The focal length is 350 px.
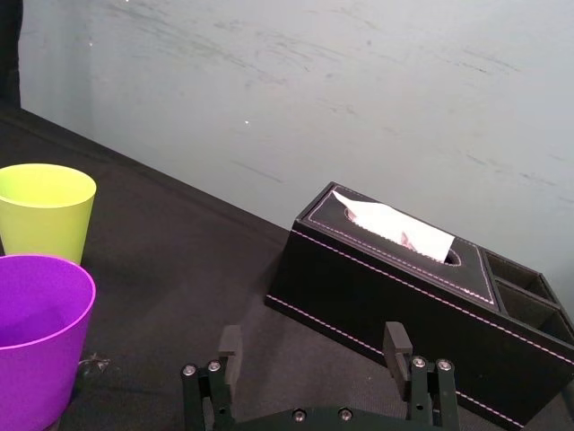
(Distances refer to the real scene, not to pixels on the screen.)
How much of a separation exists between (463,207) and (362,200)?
36.0 centimetres

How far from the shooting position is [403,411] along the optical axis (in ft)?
0.913

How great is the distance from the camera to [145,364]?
244mm

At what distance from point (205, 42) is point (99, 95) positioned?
0.312 meters

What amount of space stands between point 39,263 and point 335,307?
22.0 cm

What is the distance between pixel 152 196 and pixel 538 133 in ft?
1.908

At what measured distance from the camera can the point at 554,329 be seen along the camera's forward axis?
0.310 metres

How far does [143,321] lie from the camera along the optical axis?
27.4cm

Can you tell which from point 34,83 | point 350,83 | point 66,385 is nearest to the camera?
point 66,385

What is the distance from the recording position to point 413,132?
2.004 feet

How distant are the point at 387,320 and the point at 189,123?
2.036 feet

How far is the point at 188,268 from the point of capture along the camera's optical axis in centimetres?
34.5

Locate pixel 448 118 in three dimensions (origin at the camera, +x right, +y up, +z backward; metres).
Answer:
(0.264, 0.170, -0.585)

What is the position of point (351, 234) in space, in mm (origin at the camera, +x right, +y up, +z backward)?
(51, -11, -297)

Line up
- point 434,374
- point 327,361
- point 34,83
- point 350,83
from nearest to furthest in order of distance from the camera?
point 434,374 < point 327,361 < point 350,83 < point 34,83

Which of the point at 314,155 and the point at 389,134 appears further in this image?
the point at 314,155

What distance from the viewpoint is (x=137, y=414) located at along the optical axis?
0.702ft

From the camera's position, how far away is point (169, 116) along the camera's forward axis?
30.17 inches

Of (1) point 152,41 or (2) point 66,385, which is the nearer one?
(2) point 66,385

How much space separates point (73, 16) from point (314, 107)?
0.578 metres

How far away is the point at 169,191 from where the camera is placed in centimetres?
45.9

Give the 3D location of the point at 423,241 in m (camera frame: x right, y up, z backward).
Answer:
(0.120, -0.019, -0.317)

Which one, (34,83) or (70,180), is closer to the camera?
(70,180)
